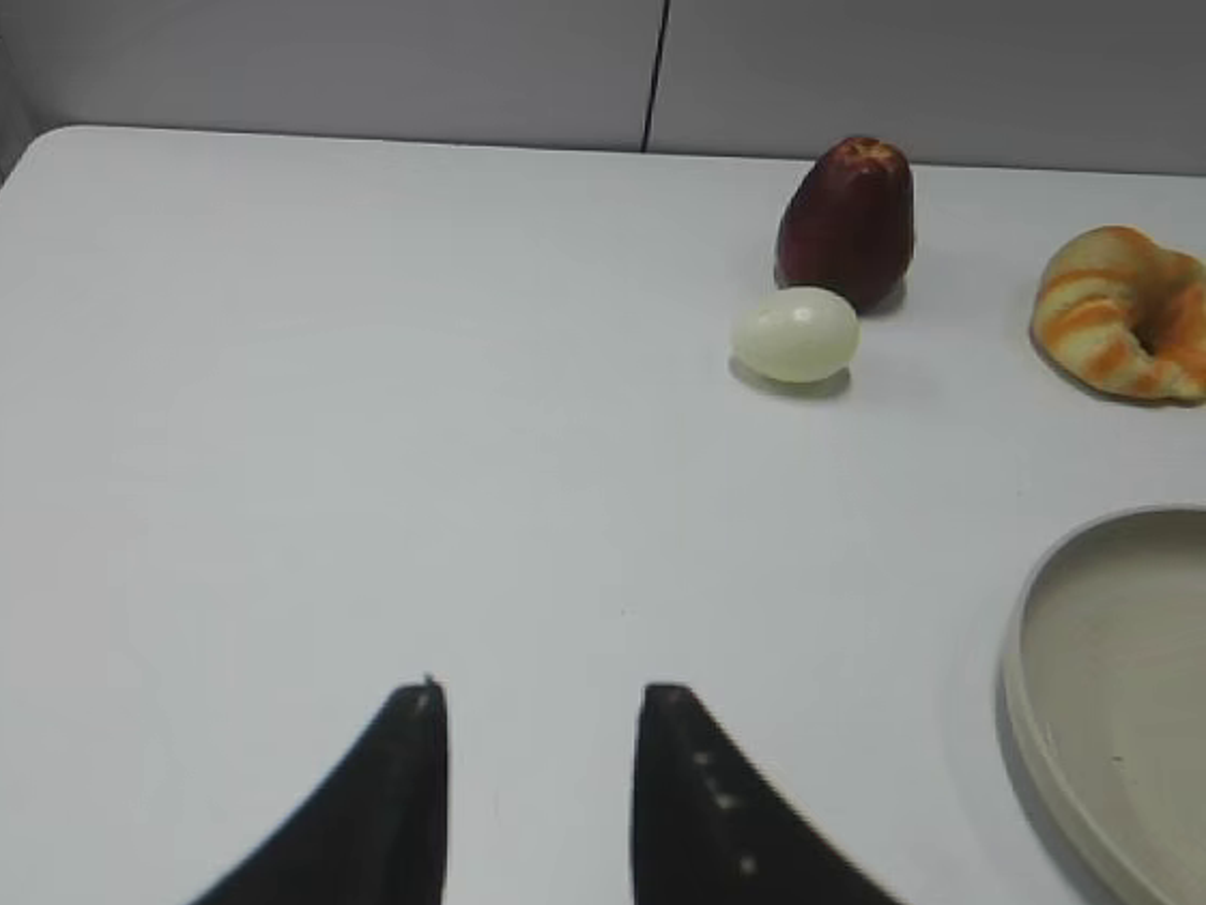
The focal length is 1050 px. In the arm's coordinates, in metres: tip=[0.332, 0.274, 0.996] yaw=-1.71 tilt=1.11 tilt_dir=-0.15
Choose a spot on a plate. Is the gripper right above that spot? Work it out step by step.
Plate: at (1056, 708)
Going straight down, the gripper lands: below the image
Error right in the image ≈ 0.188 m
Error up in the image ≈ 0.138 m
Image right, in the arm's axes = (cos(yaw), sin(yaw)) = (cos(-1.71), sin(-1.71)) = (-0.139, -0.990)
Image up, in the arm's axes = (-sin(yaw), cos(yaw)) = (0.990, -0.139)
Move = error right * image right + error up * image up = 0.188 * (-0.139, -0.990) + 0.138 * (0.990, -0.139) = (0.110, -0.205) m
New position = tip + move = (0.332, 0.274) + (0.110, -0.205) = (0.442, 0.069) m
Length of the move = sqrt(0.110^2 + (-0.205)^2) = 0.233 m
Lined up (within 0.02 m)? 0.233 >= 0.02, so no
